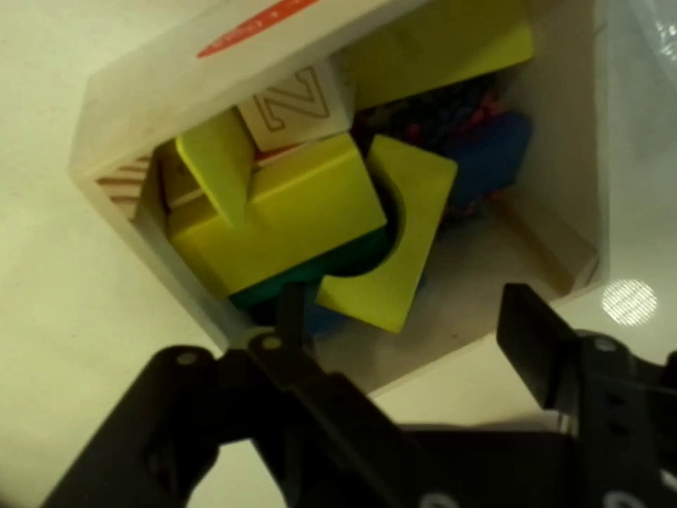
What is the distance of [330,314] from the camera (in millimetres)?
201

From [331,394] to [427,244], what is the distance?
87 millimetres

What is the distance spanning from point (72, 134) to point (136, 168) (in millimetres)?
59

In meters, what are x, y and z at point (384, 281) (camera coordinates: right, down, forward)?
(0.015, 0.009, 0.169)

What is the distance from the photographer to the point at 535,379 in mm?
146

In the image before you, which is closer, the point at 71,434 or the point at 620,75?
the point at 620,75

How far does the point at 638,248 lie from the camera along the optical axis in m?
0.290

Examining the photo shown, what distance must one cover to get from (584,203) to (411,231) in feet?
0.199

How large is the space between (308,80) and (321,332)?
107mm

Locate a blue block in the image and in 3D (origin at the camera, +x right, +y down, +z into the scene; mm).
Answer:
(490, 152), at (54, -37, 190)

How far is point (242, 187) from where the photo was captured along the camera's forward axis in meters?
0.144

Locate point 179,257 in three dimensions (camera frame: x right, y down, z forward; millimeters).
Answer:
(-46, 1, 147)

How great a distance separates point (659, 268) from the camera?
30.6 centimetres

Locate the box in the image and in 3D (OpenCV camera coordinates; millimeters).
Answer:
(169, 92), at (-40, -39, 122)

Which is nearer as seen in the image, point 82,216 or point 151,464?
point 151,464

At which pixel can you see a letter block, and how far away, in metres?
[297, 106], 0.143 metres

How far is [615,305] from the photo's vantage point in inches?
12.46

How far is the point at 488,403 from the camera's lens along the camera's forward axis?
1.126 ft

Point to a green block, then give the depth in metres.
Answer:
[311,268], 0.172 metres

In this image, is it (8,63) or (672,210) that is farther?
(672,210)

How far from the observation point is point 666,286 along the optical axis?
31.9cm
